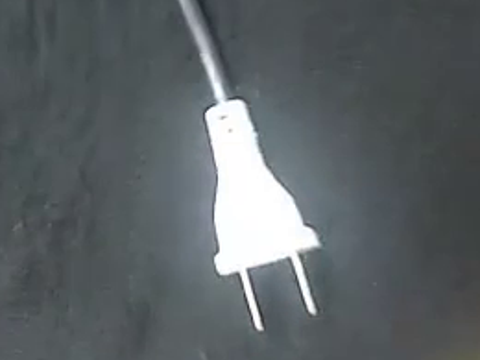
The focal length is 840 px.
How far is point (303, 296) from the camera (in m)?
0.201
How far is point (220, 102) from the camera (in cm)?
20.0
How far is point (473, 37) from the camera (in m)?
0.195
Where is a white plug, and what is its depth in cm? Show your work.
Pixel: (261, 226)
Edges: (217, 235), (290, 196)
Span in the image = √((290 - 217)² + (235 - 196)²) = 83 px
True span ≈ 2.0 cm
Depth = focal length · true span / span in the image = 840 · 2.0 / 83 = 20.2 cm
